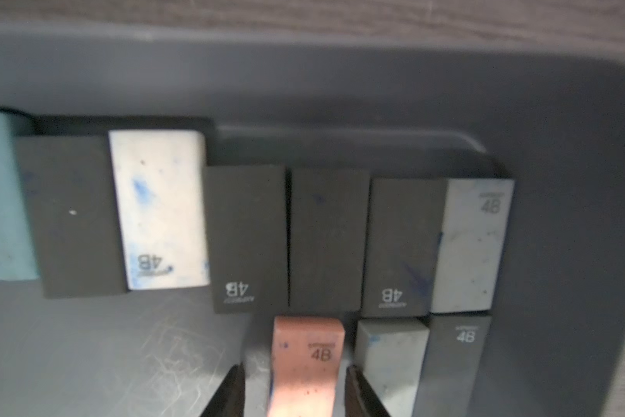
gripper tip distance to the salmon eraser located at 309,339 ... 17 mm
